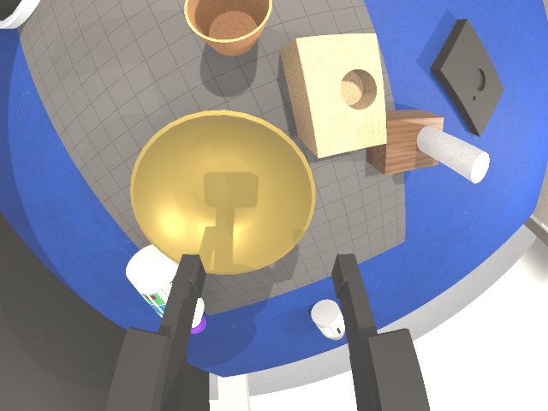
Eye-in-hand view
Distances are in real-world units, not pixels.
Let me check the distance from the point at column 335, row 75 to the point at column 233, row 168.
11.0 centimetres
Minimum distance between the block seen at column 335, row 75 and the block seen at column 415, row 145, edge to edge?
1.4 centimetres
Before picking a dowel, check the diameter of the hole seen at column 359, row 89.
2.5 centimetres
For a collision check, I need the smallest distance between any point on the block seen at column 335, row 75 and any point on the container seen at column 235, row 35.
1.8 centimetres
